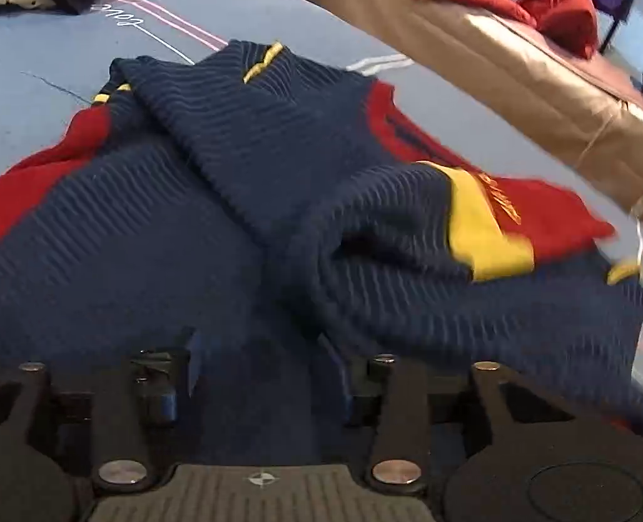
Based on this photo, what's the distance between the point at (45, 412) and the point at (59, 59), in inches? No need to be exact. ~13 in
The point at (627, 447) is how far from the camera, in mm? ~58 mm
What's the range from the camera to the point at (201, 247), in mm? ~171 mm
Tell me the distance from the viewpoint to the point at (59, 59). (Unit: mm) ~298 mm
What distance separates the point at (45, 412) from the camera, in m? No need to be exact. ~0.07 m
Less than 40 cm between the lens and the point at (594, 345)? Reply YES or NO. YES
